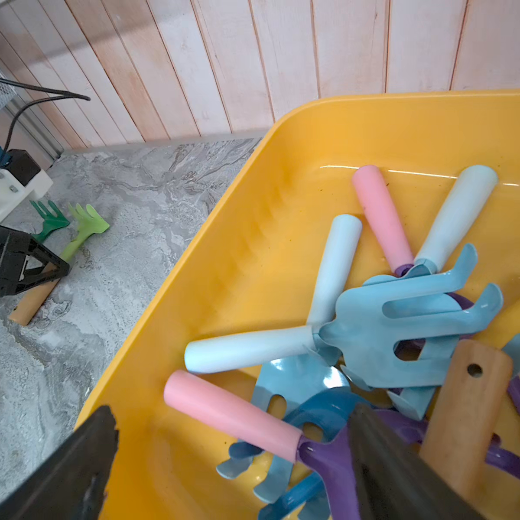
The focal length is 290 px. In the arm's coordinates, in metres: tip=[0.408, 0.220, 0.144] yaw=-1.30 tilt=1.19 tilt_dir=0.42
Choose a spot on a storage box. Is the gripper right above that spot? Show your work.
Storage box: pixel (419, 130)
Spot straight below the gripper: (297, 464)
Offset right in the image ≈ 0.141 m
Offset up in the image ≈ 0.218 m
Image right, in the arm's axes = (cos(yaw), sin(yaw)) = (cos(-1.30), sin(-1.30)) = (0.267, -0.964)
Image up, in the arm's axes = (-sin(yaw), cos(yaw)) = (0.964, 0.267)
Move = offset right * image right + offset up * image up = 0.141 * (0.267, -0.964) + 0.218 * (0.964, 0.267) = (0.248, -0.078) m
New position = tip + move = (0.408, 0.220) + (0.248, -0.078) = (0.656, 0.142) m
Length of the move = sqrt(0.248^2 + (-0.078)^2) = 0.260 m
Lined up (within 0.02 m)? 0.260 >= 0.02, so no
